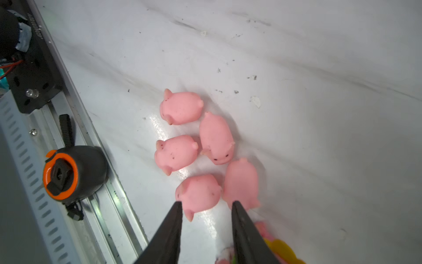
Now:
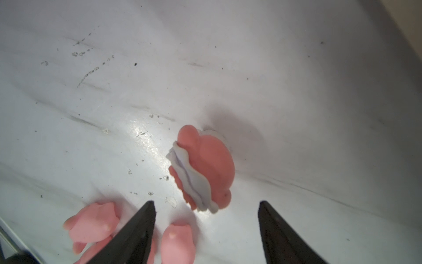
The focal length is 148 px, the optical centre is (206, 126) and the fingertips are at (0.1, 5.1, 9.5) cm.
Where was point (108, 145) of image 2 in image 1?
[203, 46]
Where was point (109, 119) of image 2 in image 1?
[208, 23]
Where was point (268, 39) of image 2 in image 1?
out of view
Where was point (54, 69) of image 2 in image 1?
out of view
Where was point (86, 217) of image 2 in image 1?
[181, 93]
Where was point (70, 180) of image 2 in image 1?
[159, 76]
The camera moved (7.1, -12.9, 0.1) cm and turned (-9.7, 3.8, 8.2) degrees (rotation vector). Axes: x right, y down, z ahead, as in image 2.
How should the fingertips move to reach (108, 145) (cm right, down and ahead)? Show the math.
Match in image 1: (203, 46)
Lens distortion: small
With the camera's turn undone = (203, 46) rotated by (9.7, -3.8, -8.2) degrees = (177, 12)
Parallax in y = 12 - 145 = -133 px
Pixels from centre = 12 - 126 = -114 px
Depth = (focal length * move down - pixels from centre * move ahead) / parallax = (148 * (-12.9) - (-114) * 0.1) / (-133) = (-1909.2 - (-11.4)) / (-133) = -1897.8 / (-133) = 14.3 cm
Right of the camera = (x - centre x) * depth / focal length = (108 - 206) * 14.3 / 148 = -9.5 cm
Down from the camera = (y - centre y) * depth / focal length = (145 - 126) * 14.3 / 148 = 1.8 cm
From the fingertips = (right, down, depth) - fingertips = (-9.5, 1.8, 14.3) - (0.1, 5.1, 9.5) = (-9.6, -3.3, 4.8) cm
Between the fingers? no
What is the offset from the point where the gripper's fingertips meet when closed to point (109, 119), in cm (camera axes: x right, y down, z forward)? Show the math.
Match in image 1: (208, 23)
Lens distortion: small
With the camera's turn undone = (208, 23) rotated by (9.7, -3.8, -8.2) degrees = (179, -19)
Parallax in y = -19 - 119 = -138 px
Pixels from centre = -19 - 126 = -145 px
Depth = (focal length * move down - pixels from centre * move ahead) / parallax = (148 * (-12.9) - (-145) * 0.1) / (-138) = (-1909.2 - (-14.5)) / (-138) = -1894.7 / (-138) = 13.7 cm
Right of the camera = (x - centre x) * depth / focal length = (109 - 206) * 13.7 / 148 = -9.0 cm
Down from the camera = (y - centre y) * depth / focal length = (119 - 126) * 13.7 / 148 = -0.6 cm
From the fingertips = (right, down, depth) - fingertips = (-9.0, -0.6, 13.7) - (0.1, 5.1, 9.5) = (-9.1, -5.7, 4.2) cm
Between the fingers? no
